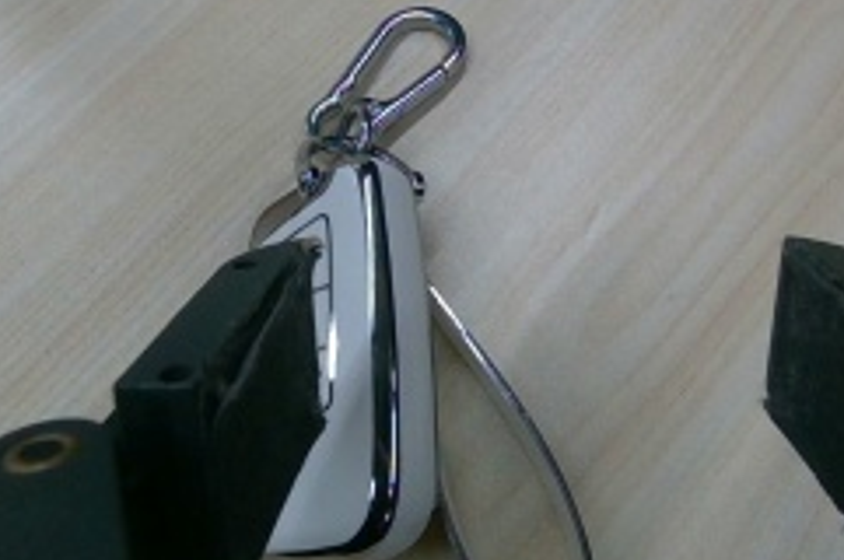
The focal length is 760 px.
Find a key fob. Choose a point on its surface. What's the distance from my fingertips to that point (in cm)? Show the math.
Where the fingertips would meet: at (551, 285), depth ≈ 11.4 cm
Key fob: at (355, 516), depth ≈ 11.5 cm
Forward = object depth − fingertip depth = 11.5 − 11.4 = 0.1 cm
Right of the fingertips ≈ -3.0 cm
Down from the fingertips ≈ 3.5 cm
Distance = √(forward² + right² + down²) = √(0.1² + (-3.0)² + 3.5²) = 4.6 cm
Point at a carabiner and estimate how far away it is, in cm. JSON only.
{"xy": [348, 120], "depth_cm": 16.8}
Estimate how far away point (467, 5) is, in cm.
18.5
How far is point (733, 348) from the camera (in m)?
0.148
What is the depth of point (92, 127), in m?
0.175
